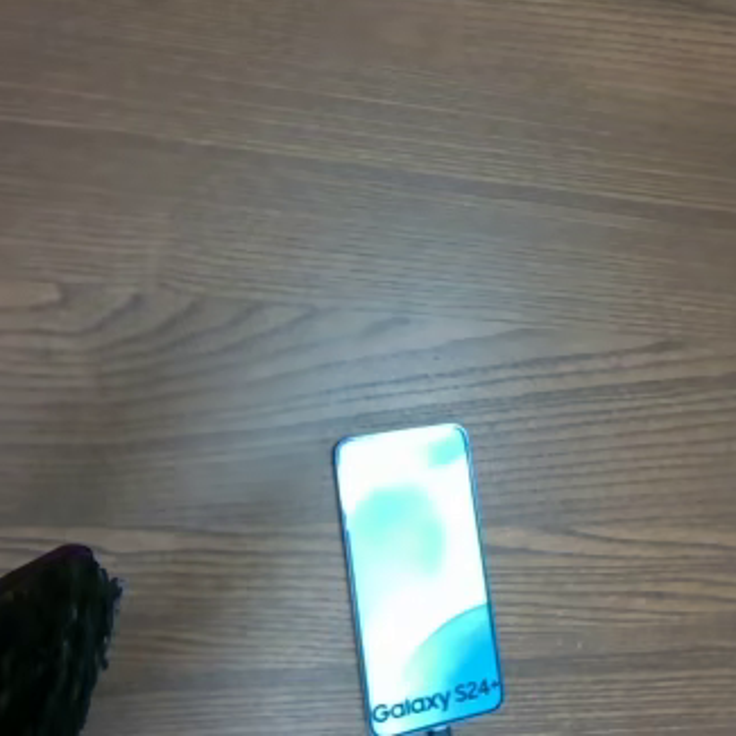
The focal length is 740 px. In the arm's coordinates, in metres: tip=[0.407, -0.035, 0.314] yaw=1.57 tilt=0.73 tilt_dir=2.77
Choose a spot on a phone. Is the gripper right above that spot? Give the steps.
Phone: pixel (431, 675)
Spot straight below the gripper: (276, 514)
Offset right in the picture ≈ 0.085 m
Offset up in the picture ≈ -0.085 m
Picture right, in the arm's axes = (cos(yaw), sin(yaw)) = (cos(1.57), sin(1.57)) = (0.001, 1.000)
Picture up, in the arm's axes = (-sin(yaw), cos(yaw)) = (-1.000, 0.001)
Move = offset right * picture right + offset up * picture up = 0.085 * (0.001, 1.000) + (-0.085) * (-1.000, 0.001) = (0.085, 0.085) m
New position = tip + move = (0.407, -0.035) + (0.085, 0.085) = (0.492, 0.050) m
Distance to move = sqrt(0.085^2 + 0.085^2) = 0.120 m
Lined up (within 0.02 m)? 0.120 >= 0.02, so no
